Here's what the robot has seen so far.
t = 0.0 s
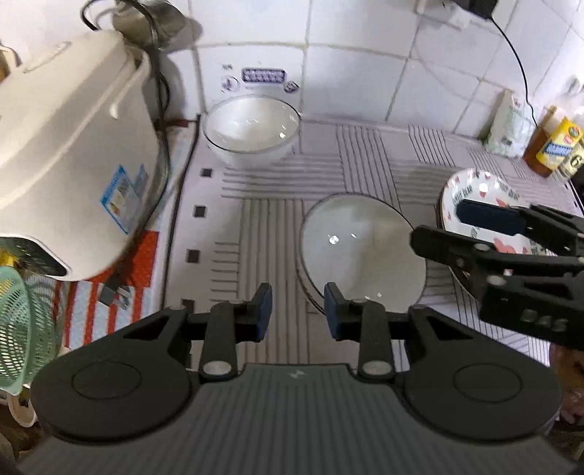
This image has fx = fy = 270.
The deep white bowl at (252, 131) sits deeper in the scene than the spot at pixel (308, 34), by 7.1 centimetres.
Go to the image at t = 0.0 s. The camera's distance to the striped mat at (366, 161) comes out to 37.0 centimetres.
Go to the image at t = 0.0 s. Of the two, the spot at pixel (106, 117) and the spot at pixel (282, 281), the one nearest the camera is the spot at pixel (106, 117).
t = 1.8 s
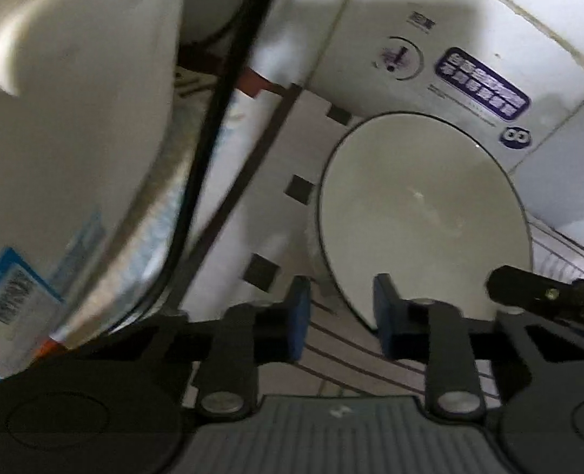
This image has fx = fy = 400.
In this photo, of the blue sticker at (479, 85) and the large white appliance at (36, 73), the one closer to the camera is the large white appliance.
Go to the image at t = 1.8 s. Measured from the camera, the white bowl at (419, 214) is 19.2 centimetres away.
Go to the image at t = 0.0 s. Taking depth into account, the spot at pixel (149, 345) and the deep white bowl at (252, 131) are 34.4 centimetres apart.
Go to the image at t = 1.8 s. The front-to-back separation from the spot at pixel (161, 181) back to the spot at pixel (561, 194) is 4.2 centimetres.
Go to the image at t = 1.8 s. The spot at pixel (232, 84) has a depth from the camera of 9.6 centimetres.
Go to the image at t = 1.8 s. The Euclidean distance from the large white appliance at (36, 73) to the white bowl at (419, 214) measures 17.3 centimetres.
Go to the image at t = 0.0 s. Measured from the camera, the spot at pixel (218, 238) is 29.7 centimetres away.
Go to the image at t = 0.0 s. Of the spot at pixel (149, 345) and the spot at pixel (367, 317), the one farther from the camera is the spot at pixel (367, 317).
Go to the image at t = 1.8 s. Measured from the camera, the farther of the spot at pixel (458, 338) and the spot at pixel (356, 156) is the spot at pixel (356, 156).
